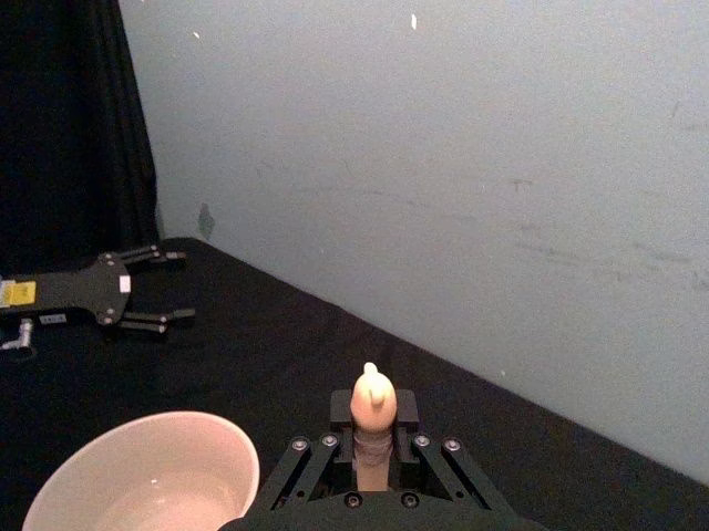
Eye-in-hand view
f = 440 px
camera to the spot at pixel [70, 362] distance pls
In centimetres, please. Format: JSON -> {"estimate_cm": 50.2}
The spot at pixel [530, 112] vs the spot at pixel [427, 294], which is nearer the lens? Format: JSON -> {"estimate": "spot at pixel [530, 112]"}
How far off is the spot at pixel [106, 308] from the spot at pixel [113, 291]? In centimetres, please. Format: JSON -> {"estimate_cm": 1.9}
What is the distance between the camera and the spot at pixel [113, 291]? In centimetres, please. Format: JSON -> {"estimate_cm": 37.6}
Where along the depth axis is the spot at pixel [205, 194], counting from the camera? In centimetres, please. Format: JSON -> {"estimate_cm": 81.7}
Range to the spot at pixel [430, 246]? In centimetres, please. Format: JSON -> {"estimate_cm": 49.3}
